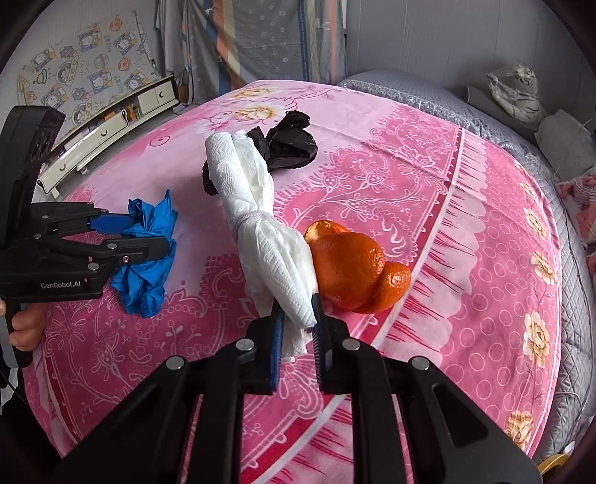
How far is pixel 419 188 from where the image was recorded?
209mm

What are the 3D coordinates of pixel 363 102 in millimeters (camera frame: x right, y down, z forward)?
(123, -261, 357)

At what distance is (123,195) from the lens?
22.2 cm

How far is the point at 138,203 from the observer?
155 millimetres

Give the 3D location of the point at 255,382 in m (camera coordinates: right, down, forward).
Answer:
(-0.014, 0.046, 0.064)

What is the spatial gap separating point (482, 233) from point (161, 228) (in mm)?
285

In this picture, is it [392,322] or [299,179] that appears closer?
[392,322]

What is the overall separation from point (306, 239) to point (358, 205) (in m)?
0.080

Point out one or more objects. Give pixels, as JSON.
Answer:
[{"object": "white low cabinet", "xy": [119, 111]}]

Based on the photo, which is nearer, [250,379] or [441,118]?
[250,379]

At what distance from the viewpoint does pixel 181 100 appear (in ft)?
7.055

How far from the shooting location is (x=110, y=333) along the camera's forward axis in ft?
0.393

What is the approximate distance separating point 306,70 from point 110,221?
5.986ft

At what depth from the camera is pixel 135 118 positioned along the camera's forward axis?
1.822 metres

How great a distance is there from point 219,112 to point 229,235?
1.021 feet

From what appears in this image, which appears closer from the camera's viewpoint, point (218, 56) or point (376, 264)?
point (376, 264)

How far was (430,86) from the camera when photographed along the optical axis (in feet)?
3.932

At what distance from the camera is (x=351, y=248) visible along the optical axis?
0.393 feet
